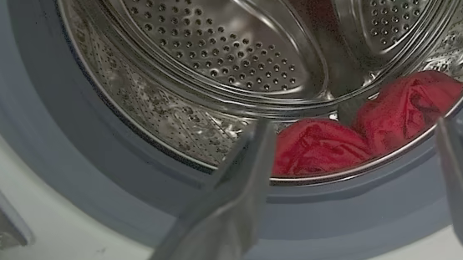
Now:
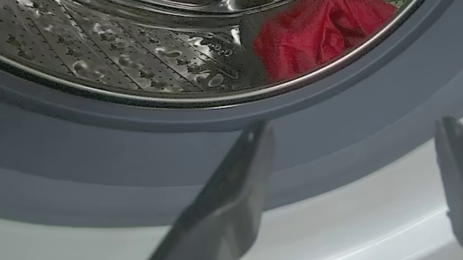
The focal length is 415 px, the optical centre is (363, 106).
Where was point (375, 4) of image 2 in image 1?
[445, 85]
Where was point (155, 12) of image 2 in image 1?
[273, 110]
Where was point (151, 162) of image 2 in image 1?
[298, 225]
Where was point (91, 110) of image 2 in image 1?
hidden
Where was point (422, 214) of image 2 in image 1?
out of view
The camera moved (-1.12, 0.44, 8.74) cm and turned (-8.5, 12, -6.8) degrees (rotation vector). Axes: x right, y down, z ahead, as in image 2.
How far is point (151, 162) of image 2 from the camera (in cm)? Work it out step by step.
Match in image 1: (298, 225)
Lens distortion: small
Without the rotation = (298, 225) rotated by (8.5, -12, 6.8) degrees = (197, 152)
Parallax in x = 197 - 151 = 46 px
Pixels from centre = 197 - 363 = -166 px
Depth = (focal length * move right - pixels from centre * move ahead) / parallax = (415 * (-1.12) - (-166) * 8.74) / 46 = (-464.8 - (-1450.84)) / 46 = 986.04 / 46 = 21.4 cm
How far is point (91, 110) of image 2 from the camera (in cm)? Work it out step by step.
Match in image 1: hidden, so can't triangulate
Estimated depth ~ 23.0 cm
